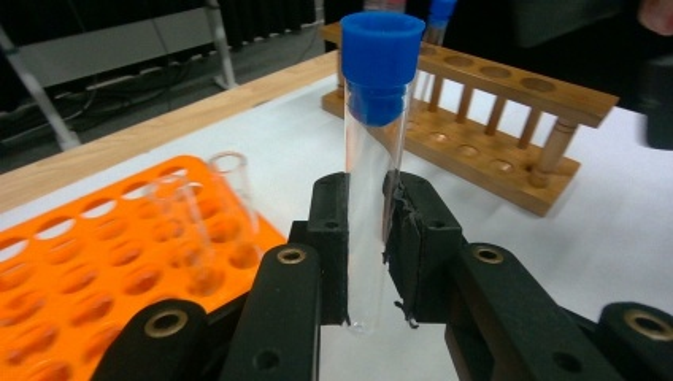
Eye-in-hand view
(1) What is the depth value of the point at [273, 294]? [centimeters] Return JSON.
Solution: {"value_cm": 6.0}
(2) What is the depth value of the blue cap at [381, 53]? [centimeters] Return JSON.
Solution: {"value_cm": 5.4}
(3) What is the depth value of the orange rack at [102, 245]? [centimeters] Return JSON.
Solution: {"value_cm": 17.9}
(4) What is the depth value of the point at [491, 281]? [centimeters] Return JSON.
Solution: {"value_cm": 6.3}
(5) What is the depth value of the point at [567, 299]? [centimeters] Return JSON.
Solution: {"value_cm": 20.7}
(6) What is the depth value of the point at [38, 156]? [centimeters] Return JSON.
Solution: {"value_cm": 138.3}
